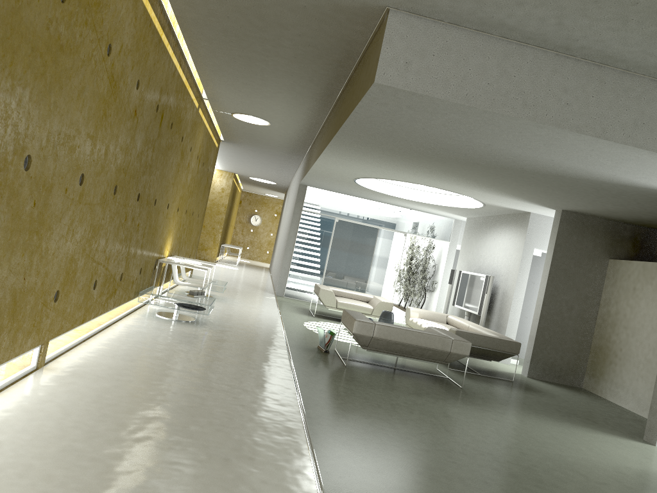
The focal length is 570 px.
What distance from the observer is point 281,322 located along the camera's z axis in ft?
30.3

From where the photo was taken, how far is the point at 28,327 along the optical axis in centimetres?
385

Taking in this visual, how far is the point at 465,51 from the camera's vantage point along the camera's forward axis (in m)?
4.61

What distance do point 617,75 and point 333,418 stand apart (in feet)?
12.1

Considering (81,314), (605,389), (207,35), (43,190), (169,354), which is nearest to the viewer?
(43,190)

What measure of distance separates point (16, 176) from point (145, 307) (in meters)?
4.94

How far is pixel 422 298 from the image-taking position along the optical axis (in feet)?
49.3

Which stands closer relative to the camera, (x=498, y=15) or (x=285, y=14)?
(x=498, y=15)

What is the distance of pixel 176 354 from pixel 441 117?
11.1 feet

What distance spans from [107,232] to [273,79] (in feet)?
10.2

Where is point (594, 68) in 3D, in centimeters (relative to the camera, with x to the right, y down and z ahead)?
(222, -149, 475)

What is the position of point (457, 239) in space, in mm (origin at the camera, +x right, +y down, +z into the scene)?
(3161, -166, 13982)

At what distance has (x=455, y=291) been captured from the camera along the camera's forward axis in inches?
481

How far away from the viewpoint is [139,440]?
332cm

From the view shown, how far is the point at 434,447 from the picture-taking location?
439cm

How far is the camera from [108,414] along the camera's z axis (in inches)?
143

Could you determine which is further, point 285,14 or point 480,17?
point 285,14

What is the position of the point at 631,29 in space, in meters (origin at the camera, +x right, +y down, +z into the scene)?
(2.16, -1.54, 4.06)

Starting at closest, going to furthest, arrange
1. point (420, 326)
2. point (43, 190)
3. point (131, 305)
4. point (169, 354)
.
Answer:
point (43, 190)
point (169, 354)
point (131, 305)
point (420, 326)

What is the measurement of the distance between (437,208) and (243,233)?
17061mm

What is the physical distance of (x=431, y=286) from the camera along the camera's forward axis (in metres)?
14.2

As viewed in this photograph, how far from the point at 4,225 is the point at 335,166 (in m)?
6.74

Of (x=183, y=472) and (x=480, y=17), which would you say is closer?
(x=183, y=472)
